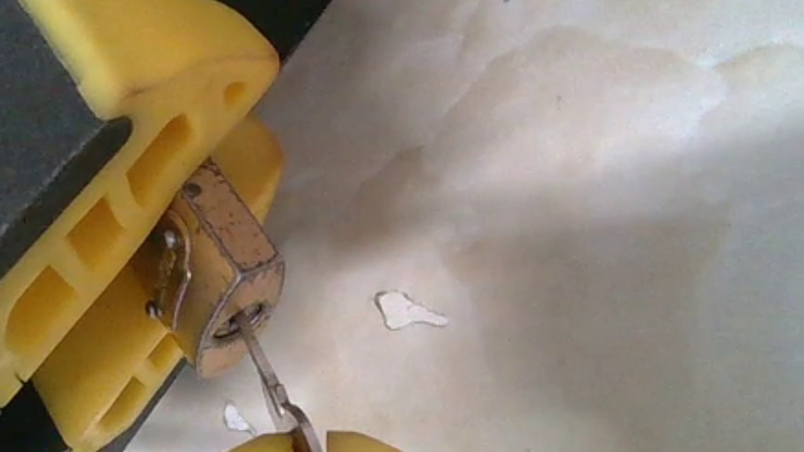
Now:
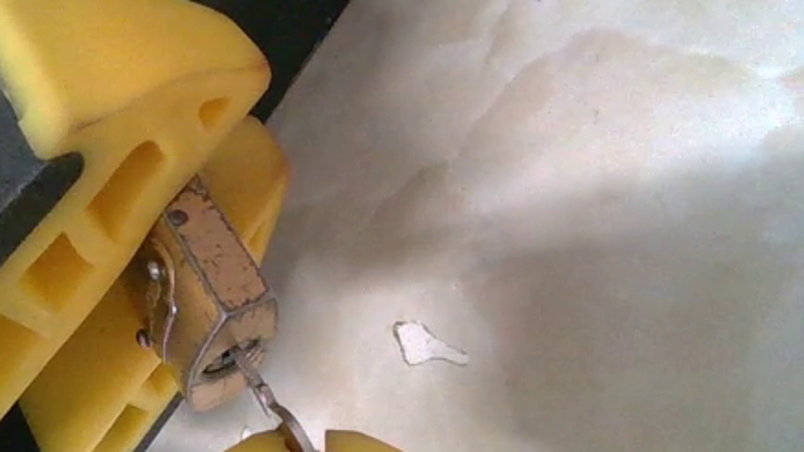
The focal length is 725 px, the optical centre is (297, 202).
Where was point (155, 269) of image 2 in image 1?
[171, 238]
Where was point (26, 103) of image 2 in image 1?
[82, 71]
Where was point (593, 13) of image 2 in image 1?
[554, 13]
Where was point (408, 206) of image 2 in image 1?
[387, 187]
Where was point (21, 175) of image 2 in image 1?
[82, 133]
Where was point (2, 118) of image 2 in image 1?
[61, 83]
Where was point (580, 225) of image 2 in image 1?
[546, 196]
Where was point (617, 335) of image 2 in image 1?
[580, 290]
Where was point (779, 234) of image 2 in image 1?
[714, 196]
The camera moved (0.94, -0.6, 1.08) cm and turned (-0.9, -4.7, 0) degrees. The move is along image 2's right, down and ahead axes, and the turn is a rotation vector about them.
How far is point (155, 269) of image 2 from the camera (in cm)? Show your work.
In image 1: (171, 238)
Lens distortion: small
Without the rotation = (171, 238) rotated by (0.9, 4.7, 0) degrees = (232, 226)
Parallax in x = 232 − 155 = 77 px
Pixels from centre = 232 − 297 = -65 px
Depth = (focal length × move right − pixels from centre × move ahead) / parallax = (725 × 0.94 − (-65) × 1.08) / 77 = (681.5 − (-70.2)) / 77 = 751.7 / 77 = 9.8 cm
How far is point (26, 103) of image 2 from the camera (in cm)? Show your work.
In image 1: (82, 71)
Lens distortion: small
Without the rotation = (82, 71) rotated by (0.9, 4.7, 0) degrees = (145, 62)
Parallax in x = 145 − 26 = 119 px
Pixels from centre = 145 − 297 = -152 px
Depth = (focal length × move right − pixels from centre × move ahead) / parallax = (725 × 0.94 − (-152) × 1.08) / 119 = (681.5 − (-164.16)) / 119 = 845.66 / 119 = 7.1 cm
